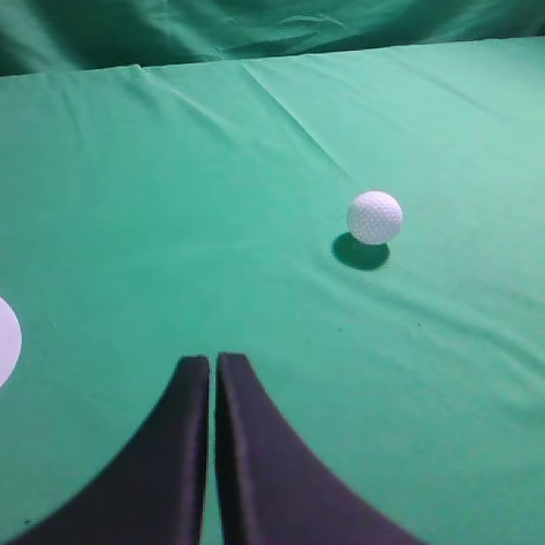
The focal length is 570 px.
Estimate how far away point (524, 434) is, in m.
0.306
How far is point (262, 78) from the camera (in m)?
0.672
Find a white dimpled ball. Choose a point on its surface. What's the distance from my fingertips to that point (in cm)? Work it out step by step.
Where the fingertips would meet: at (217, 398), depth ≈ 12.0 cm
White dimpled ball: at (373, 216), depth ≈ 40.4 cm
Forward = object depth - fingertip depth = 40.4 - 12.0 = 28.4 cm
Right of the fingertips ≈ 11.7 cm
Down from the fingertips ≈ -5.5 cm
Distance = √(forward² + right² + down²) = √(28.4² + 11.7² + (-5.5)²) = 31.2 cm
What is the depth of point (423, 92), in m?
0.657
